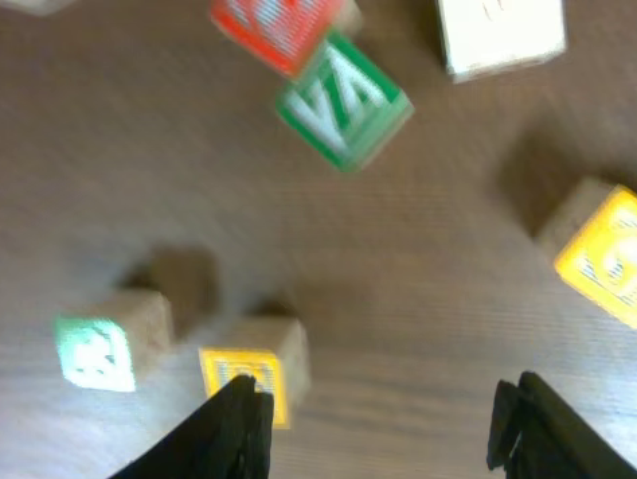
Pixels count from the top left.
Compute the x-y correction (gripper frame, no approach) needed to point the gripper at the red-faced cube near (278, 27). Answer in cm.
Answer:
To line the gripper up with the red-faced cube near (278, 27) in its own frame, it should move 2.4 centimeters to the left and 7.5 centimeters up.
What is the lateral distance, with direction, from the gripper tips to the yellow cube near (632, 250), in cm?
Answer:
About 8.1 centimeters to the right.
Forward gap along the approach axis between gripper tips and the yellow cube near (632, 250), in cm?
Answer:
The yellow cube near (632, 250): 4.4 centimeters.
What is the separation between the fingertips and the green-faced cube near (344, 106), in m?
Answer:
Roughly 0.083 meters.
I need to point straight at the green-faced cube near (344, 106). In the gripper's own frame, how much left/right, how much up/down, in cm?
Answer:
It's 0.4 centimeters to the left and 5.3 centimeters up.
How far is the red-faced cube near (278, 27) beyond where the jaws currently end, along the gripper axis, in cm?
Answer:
Approximately 7.1 centimeters.
